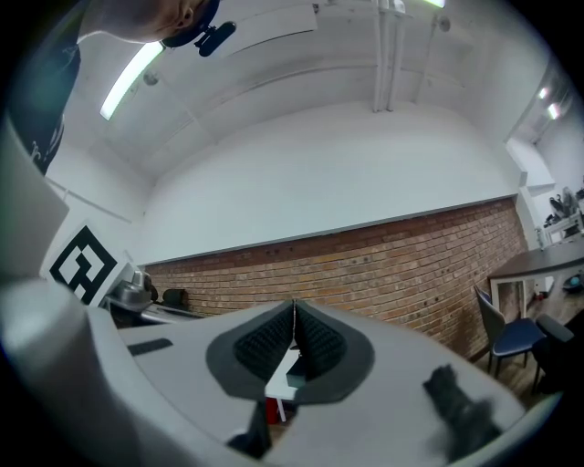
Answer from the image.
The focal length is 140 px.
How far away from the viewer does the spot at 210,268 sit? Roughly 47.2 in from the viewpoint.
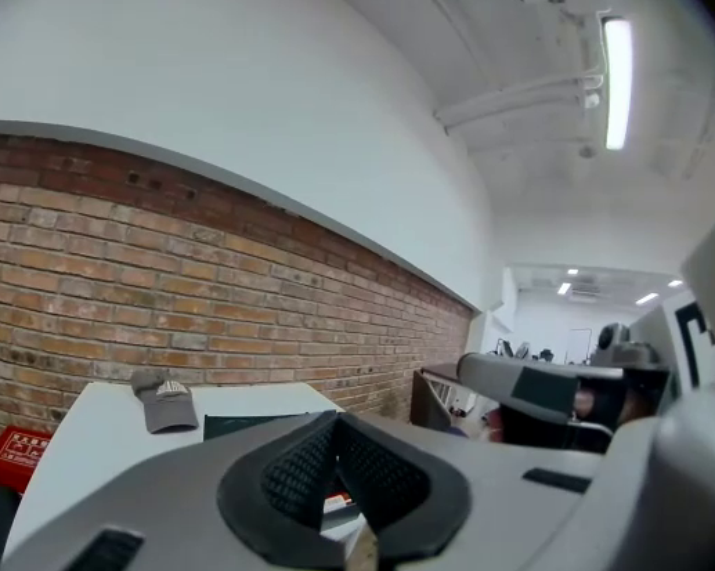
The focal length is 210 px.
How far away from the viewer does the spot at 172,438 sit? Roughly 10.8 in from the viewpoint.
